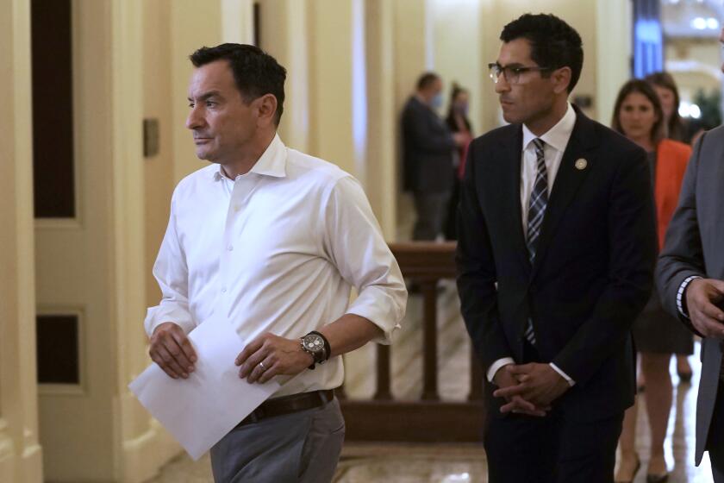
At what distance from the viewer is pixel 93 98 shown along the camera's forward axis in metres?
5.35

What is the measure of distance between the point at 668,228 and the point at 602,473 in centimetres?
64

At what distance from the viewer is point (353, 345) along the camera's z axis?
271 cm

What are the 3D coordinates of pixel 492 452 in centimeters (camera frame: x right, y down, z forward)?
(34, 54, 329)

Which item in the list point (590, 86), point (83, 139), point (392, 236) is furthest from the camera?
point (590, 86)

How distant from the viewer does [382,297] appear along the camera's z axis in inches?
108

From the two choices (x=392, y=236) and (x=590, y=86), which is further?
(x=590, y=86)

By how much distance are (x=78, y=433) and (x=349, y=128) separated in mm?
4018

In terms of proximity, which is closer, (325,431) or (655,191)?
(325,431)

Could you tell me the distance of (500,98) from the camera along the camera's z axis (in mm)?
3305

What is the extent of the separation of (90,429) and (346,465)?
1167mm

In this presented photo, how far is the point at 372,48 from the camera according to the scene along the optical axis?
11438mm

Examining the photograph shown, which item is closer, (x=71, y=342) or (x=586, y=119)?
(x=586, y=119)

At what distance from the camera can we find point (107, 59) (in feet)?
17.5

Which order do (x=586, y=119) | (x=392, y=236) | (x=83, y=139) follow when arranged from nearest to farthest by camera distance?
(x=586, y=119), (x=83, y=139), (x=392, y=236)

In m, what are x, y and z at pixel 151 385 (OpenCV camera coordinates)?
(-0.45, 0.31, 2.73)

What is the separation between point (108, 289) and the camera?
5.41 m

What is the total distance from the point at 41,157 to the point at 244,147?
9.66ft

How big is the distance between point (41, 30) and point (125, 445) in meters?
1.81

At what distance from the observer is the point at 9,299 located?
4570 mm

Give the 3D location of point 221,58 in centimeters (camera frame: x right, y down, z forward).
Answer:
(-30, -40, 276)

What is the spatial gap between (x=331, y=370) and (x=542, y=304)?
0.69 metres

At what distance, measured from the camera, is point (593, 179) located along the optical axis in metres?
3.24
